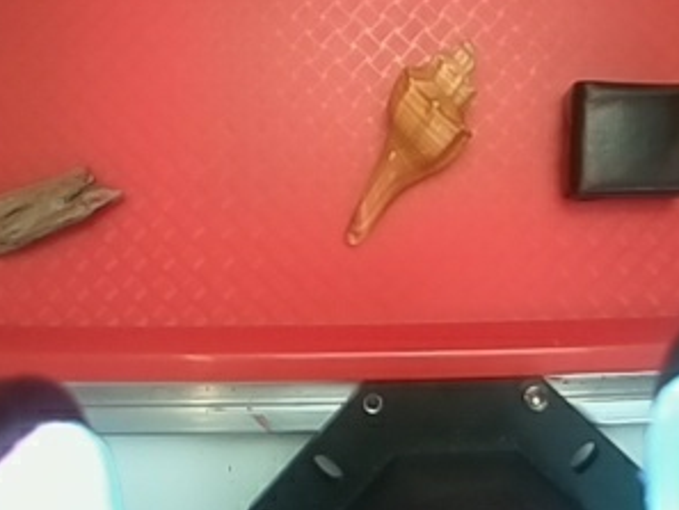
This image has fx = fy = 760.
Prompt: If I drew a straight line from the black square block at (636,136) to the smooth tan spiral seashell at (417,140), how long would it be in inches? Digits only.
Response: 3.3

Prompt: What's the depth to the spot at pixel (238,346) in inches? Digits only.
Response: 11.4

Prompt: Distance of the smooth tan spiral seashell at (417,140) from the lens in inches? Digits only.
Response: 10.5

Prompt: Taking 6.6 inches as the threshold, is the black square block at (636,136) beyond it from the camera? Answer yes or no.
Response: Yes.

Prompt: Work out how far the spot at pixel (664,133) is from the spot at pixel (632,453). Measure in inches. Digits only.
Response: 4.8

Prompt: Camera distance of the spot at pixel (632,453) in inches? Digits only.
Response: 11.2

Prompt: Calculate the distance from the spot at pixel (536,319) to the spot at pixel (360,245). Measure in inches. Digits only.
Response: 2.9

